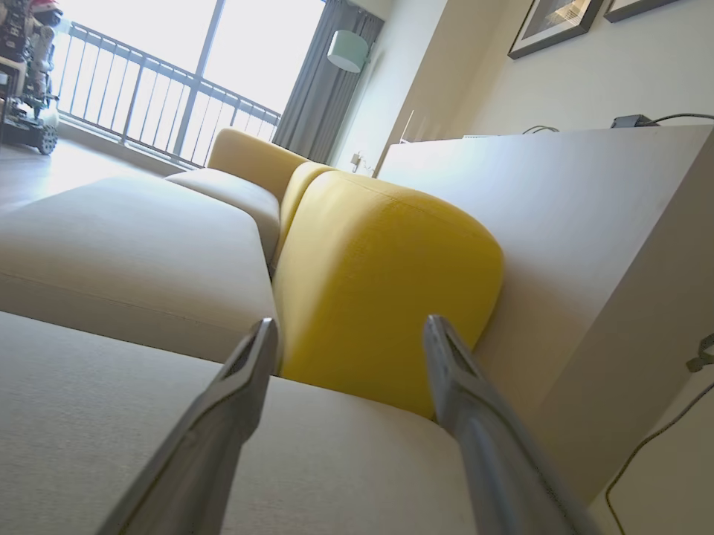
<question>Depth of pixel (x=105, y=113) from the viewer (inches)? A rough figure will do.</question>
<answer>137</answer>
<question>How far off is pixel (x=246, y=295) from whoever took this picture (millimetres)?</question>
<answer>745</answer>
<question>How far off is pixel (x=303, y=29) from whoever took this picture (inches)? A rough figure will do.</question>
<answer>143</answer>
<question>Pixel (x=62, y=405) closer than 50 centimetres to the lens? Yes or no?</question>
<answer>yes</answer>
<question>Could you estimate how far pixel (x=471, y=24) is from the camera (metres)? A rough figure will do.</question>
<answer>1.83</answer>
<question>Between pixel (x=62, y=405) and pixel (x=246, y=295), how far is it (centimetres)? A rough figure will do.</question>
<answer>47</answer>
